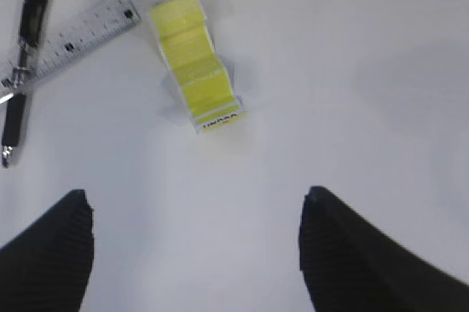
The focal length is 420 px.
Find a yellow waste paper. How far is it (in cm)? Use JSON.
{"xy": [194, 75], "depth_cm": 30.3}
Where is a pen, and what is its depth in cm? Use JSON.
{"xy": [20, 65], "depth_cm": 30.2}
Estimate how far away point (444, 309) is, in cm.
6.4
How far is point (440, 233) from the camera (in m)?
0.312
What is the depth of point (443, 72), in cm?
32.0
